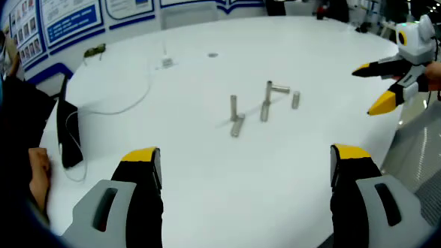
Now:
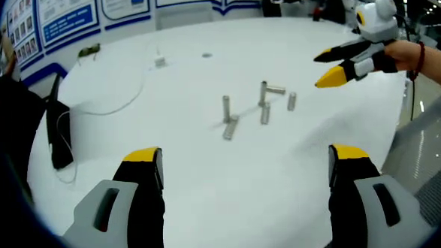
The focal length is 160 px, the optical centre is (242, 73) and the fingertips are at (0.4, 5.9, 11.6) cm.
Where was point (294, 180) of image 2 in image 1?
[298, 177]
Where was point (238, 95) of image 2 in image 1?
[244, 94]
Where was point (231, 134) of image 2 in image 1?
[238, 131]
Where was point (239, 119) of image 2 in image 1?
[245, 117]
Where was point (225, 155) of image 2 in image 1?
[230, 153]
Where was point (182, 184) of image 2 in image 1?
[185, 182]
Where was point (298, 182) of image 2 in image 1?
[302, 179]
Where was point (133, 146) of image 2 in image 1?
[134, 146]
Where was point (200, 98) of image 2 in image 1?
[207, 97]
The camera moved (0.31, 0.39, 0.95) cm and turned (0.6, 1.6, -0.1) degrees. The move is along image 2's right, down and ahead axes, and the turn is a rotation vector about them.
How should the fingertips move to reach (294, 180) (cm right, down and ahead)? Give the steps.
Same point in image 1: (298, 177)
Lens distortion: too large to triangulate
Depth ≈ 18.8 cm
Right of the camera ≈ 7.7 cm
Down from the camera ≈ 15.8 cm
From the fingertips = (right, down, depth) - fingertips = (7.7, 15.8, 18.8) - (0.4, 5.9, 11.6) = (7.3, 9.9, 7.2) cm
Between the fingers? no
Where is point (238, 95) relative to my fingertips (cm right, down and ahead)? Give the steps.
Same point in image 1: (244, 94)
Lens distortion: small
Without the rotation = (244, 94) rotated by (-0.6, -1.6, 0.1) degrees = (239, 96)
Parallax in x = 239 - 238 = 1 px, too small to triangulate
Depth ≈ 37.1 cm
Right of the camera = (x - centre x) · depth / focal length = (238 - 242) · 37.1 / 160 = -0.9 cm
Down from the camera = (y - centre y) · depth / focal length = (95 - 73) · 37.1 / 160 = 5.1 cm
From the fingertips = (right, down, depth) - fingertips = (-0.9, 5.1, 37.1) - (0.4, 5.9, 11.6) = (-1.3, -0.8, 25.5) cm
Between the fingers? no
